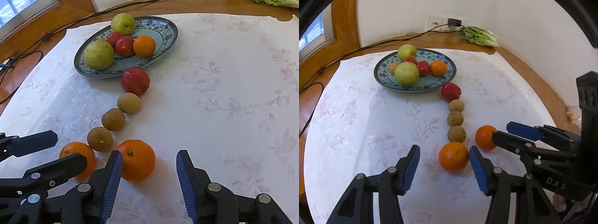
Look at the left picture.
Operator: I'm wondering whether the red fruit at x=135, y=81 is less wide than 6.5 cm. Answer yes or no.
Robot: yes
Operator: depth of the red fruit at x=135, y=81
Robot: 18.6 cm, roughly.
Operator: what's the real distance the blue-patterned plate at x=167, y=35 to the red fruit at x=135, y=81
Robot: Best guess: 12.2 cm.
